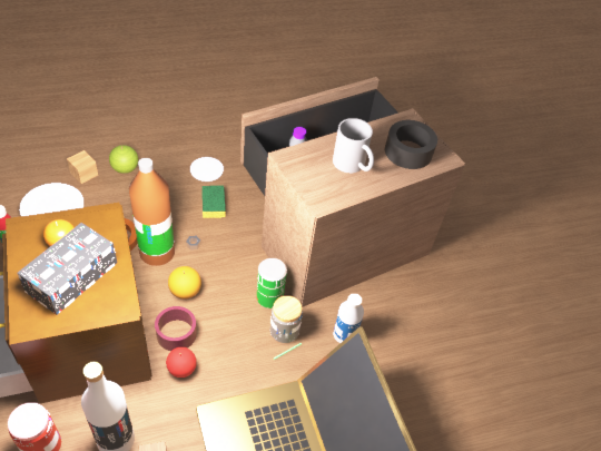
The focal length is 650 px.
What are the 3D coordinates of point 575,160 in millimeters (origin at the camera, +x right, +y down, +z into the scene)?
(857, -200, 2023)

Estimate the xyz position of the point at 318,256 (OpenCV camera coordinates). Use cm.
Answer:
(4.1, 7.0, 143.7)

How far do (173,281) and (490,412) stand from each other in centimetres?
78.5

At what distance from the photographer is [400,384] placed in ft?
4.79

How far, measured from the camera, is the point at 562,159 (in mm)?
2020

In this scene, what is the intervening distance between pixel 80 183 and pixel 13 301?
1.978 ft

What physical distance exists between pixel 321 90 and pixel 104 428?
132.1cm

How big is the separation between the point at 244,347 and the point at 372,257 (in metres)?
0.38

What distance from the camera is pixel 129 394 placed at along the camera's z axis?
4.538 feet

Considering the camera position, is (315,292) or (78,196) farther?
(78,196)

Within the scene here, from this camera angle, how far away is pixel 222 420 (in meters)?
1.35

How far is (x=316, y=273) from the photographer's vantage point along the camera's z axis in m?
1.49

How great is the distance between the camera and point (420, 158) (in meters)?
1.42

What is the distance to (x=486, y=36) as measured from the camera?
7.983ft

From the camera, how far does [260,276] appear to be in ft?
4.86
